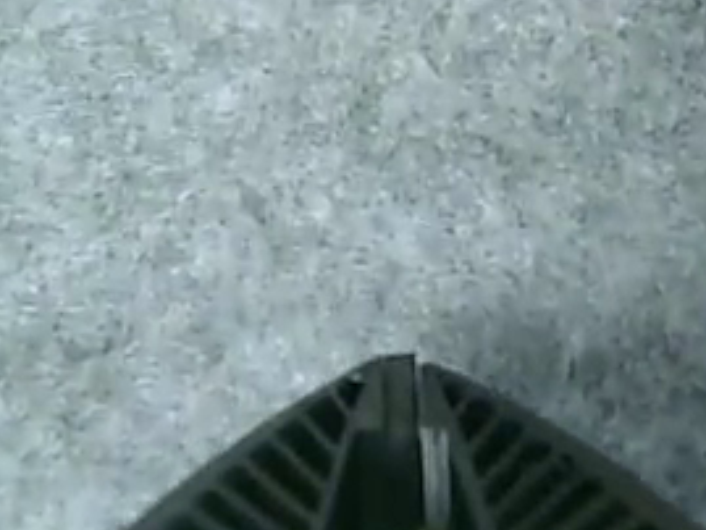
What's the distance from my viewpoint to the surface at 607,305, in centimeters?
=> Approximately 16.9 centimeters.
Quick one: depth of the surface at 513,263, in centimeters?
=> The depth is 17.2 centimeters.
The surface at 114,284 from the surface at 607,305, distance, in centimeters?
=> About 7.1 centimeters, straight-line.
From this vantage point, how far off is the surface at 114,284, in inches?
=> About 7.0 inches.
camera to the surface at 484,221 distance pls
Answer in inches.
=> Roughly 6.9 inches.
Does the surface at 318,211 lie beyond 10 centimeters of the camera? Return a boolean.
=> True
